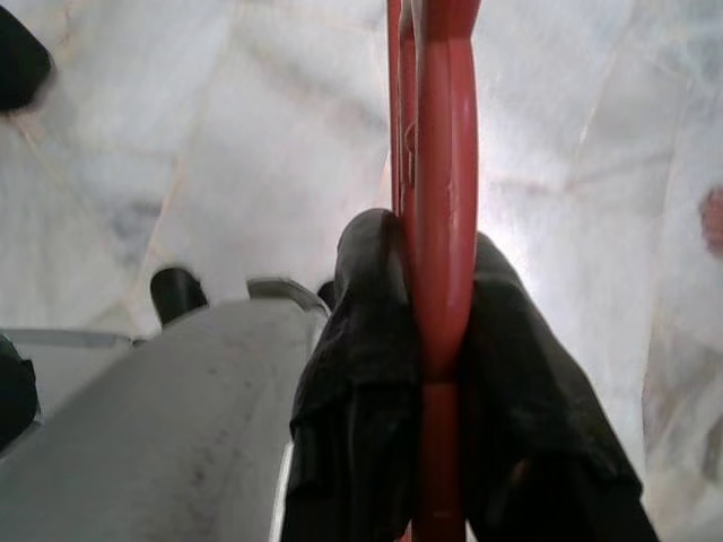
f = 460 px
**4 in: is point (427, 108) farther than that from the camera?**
no

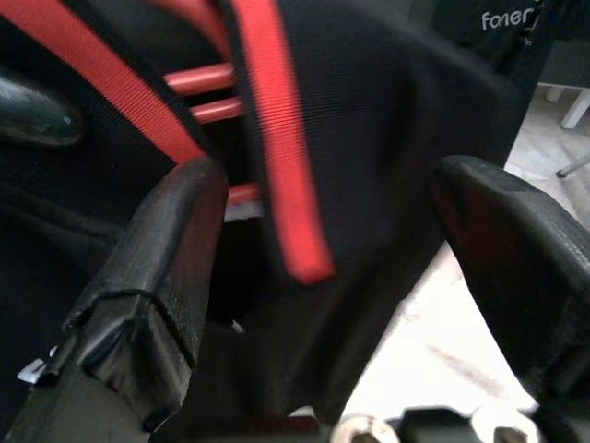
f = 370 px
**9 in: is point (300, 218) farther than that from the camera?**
no

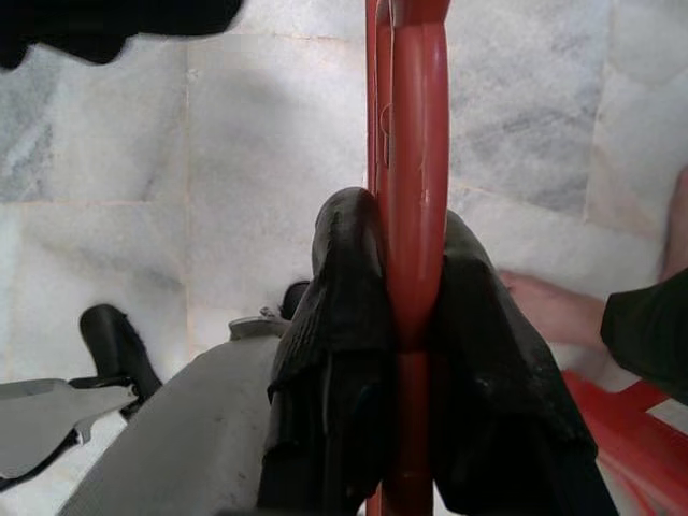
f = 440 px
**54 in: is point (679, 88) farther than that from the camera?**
no

